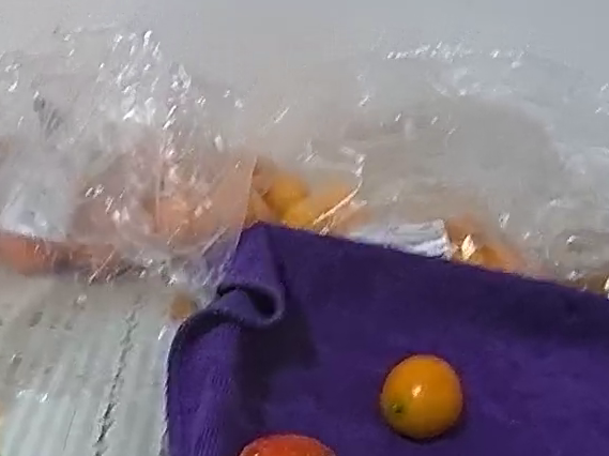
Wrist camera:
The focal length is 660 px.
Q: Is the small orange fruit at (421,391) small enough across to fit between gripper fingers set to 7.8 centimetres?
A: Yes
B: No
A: A
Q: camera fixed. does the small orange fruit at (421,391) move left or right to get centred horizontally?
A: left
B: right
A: A
